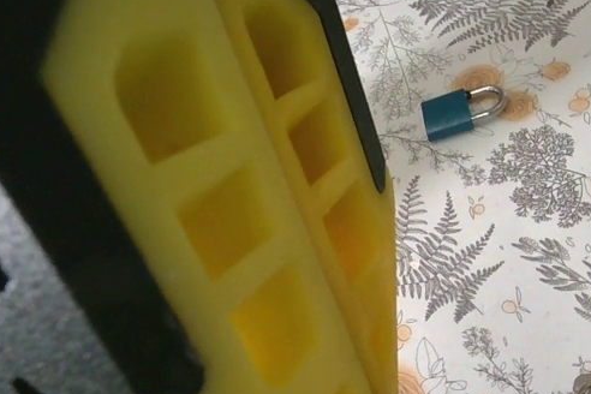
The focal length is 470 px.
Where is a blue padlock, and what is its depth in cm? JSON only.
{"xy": [463, 113], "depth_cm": 34.9}
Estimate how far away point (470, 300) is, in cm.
29.5
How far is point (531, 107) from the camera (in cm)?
34.0
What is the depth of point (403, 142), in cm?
37.8
